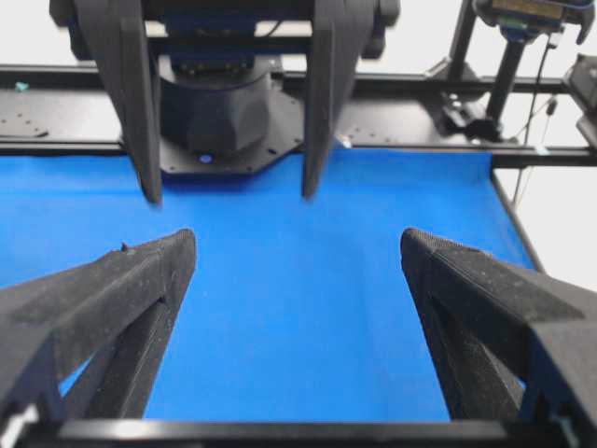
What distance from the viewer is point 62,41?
0.846m

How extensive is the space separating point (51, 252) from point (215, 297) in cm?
15.7

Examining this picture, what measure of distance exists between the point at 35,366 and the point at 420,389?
16.00 inches

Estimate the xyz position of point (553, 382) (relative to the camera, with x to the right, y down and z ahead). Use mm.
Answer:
(38, 24, 86)

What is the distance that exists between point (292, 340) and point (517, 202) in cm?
30.8

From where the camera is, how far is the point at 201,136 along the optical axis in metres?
0.611

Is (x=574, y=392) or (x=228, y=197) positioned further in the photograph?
(x=228, y=197)

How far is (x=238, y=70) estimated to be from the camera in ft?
1.986

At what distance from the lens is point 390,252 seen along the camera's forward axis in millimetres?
564

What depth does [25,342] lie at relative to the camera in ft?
0.299

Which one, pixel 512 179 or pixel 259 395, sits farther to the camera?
pixel 512 179

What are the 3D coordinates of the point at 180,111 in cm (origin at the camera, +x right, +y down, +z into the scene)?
(-10.9, -11.0, 60.0)

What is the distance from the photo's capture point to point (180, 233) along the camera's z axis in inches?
6.21

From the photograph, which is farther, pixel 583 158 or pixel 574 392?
pixel 583 158

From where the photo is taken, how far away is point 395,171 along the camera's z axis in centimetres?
64.6

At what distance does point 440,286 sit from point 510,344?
0.036m

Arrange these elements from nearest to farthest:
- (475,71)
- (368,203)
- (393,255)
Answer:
(393,255)
(368,203)
(475,71)

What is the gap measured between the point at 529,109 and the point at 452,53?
0.126 meters

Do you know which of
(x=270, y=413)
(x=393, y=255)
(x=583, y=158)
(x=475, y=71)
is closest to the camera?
(x=270, y=413)

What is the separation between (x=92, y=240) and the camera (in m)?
0.548

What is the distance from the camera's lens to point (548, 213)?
0.624 meters

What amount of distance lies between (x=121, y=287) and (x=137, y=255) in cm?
1.9

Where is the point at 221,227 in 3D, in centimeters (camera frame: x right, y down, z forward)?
(-6.5, 0.7, 57.3)
